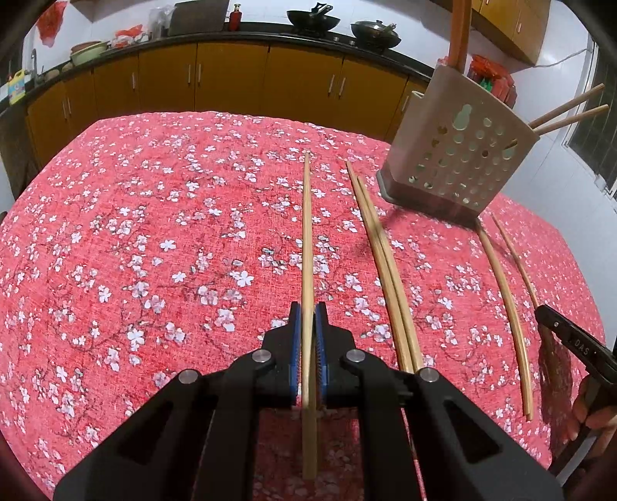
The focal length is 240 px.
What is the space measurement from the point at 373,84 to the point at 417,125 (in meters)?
1.18

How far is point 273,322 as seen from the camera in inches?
4.83

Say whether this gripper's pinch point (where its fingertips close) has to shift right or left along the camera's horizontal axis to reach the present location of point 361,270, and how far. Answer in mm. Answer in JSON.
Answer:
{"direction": "right", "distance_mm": 37}

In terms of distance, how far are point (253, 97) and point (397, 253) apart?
124.2cm

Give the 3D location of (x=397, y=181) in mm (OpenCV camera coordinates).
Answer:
(84, -64, 206)

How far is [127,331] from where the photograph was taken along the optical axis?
97mm

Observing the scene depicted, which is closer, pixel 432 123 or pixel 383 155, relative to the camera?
pixel 432 123

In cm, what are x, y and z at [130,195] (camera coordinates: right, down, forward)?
(-15.0, -4.7, 15.7)

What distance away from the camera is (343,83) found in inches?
39.95

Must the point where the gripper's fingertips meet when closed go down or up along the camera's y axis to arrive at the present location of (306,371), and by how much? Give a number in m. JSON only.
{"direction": "down", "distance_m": 0.022}

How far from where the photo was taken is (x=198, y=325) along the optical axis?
111 mm

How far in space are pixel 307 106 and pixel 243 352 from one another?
1.30m

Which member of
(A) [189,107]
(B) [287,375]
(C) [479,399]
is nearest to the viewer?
(B) [287,375]

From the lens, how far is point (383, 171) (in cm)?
23.5

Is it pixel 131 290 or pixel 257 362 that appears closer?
pixel 257 362

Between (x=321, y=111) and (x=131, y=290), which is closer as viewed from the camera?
(x=131, y=290)

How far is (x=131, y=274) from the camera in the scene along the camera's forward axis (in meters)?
0.12

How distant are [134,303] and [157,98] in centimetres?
142.4

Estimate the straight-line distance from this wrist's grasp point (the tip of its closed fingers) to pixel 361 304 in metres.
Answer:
0.04

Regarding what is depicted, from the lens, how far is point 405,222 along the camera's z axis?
0.21m

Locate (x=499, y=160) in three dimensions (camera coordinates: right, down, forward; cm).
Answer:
(18.7, -8.7, 16.3)

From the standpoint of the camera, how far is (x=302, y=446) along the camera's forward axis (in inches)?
3.29

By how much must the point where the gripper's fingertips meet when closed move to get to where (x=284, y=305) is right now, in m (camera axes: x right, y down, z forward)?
(-0.013, -0.004, 0.000)

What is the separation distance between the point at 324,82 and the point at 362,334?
1.27 meters

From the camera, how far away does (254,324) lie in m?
0.12

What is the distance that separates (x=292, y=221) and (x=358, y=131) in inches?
51.23

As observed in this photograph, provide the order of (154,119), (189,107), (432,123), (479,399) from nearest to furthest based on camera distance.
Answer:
(479,399) < (432,123) < (154,119) < (189,107)
